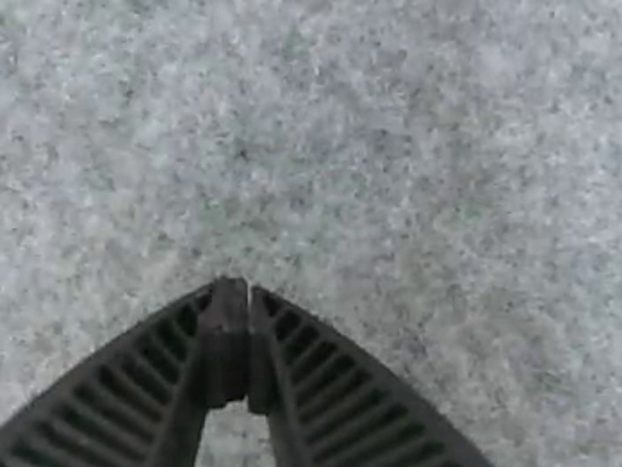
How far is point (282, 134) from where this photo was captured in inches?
5.56

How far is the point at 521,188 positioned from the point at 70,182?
0.079 m

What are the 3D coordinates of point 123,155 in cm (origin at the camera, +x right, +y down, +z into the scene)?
(-3.3, -1.4, 14.1)

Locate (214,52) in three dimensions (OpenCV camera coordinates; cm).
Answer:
(-1.7, -3.2, 14.2)

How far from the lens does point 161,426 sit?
96 mm

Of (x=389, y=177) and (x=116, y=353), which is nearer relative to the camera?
(x=116, y=353)

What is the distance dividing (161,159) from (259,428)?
1.94 inches

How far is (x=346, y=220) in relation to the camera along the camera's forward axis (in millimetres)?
141

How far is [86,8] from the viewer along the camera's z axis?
0.142 m

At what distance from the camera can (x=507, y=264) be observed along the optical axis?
0.461 ft

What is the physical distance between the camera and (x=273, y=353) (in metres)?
0.110

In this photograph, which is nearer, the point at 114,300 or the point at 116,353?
the point at 116,353

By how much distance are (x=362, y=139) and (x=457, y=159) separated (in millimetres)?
17

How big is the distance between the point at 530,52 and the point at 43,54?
0.087m

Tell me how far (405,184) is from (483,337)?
0.029 meters

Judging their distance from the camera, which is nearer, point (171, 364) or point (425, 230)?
point (171, 364)

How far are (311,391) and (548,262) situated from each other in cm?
5.7

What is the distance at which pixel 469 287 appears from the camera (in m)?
0.140

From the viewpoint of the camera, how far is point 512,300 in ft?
0.460

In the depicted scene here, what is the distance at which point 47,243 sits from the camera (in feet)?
0.461

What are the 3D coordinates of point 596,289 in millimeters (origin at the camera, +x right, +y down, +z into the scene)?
(49, 10, 140)
